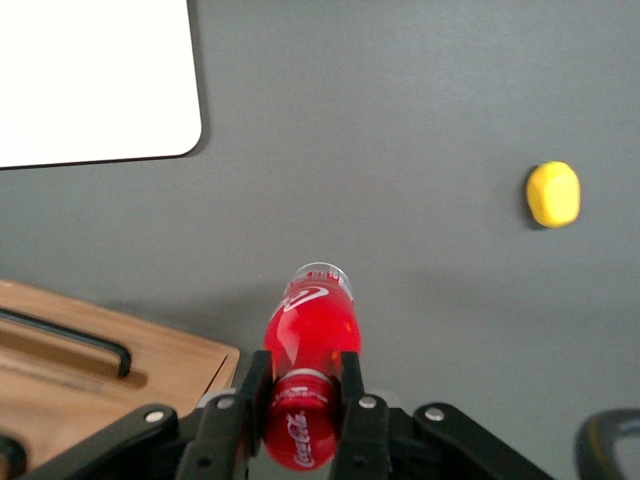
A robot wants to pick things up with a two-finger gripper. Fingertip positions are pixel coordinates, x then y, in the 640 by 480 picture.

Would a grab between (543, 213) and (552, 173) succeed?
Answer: No

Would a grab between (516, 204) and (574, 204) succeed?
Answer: Yes

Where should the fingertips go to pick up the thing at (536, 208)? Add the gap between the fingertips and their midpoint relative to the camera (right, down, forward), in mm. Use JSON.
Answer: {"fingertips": [[541, 229], [554, 157]], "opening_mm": 90, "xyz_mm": [281, -59, 482]}

